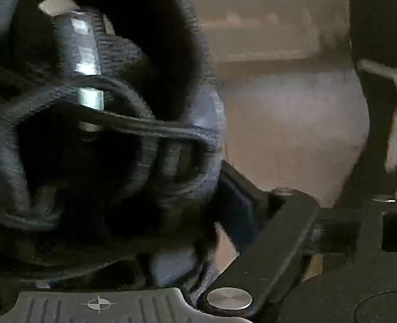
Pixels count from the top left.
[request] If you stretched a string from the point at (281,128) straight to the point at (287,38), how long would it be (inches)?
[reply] 1.9
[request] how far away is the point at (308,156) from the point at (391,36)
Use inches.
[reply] 3.5
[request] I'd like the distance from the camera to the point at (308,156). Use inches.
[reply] 9.2
